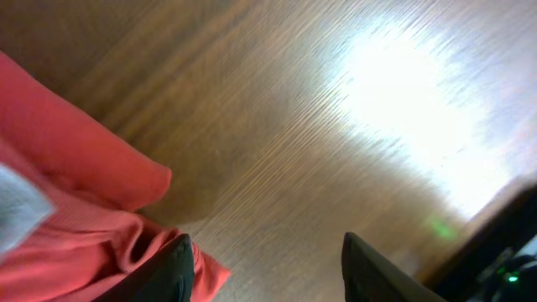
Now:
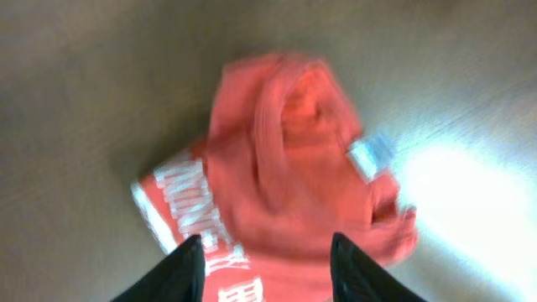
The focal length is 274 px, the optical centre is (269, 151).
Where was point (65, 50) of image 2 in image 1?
out of view
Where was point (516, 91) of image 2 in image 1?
out of view
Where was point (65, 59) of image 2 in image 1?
out of view
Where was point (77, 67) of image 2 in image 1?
out of view
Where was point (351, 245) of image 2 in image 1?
on the gripper
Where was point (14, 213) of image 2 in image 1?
out of view
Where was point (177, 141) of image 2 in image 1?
out of view
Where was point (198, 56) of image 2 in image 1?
out of view
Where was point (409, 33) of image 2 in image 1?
out of view
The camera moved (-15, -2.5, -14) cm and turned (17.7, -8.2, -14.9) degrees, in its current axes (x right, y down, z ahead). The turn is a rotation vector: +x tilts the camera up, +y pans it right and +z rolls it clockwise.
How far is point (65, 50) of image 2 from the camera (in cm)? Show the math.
In image 1: out of view, so can't triangulate
Estimated depth ≈ 25.2 cm
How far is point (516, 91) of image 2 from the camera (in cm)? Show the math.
In image 1: out of view, so can't triangulate
Estimated depth ≈ 29.7 cm
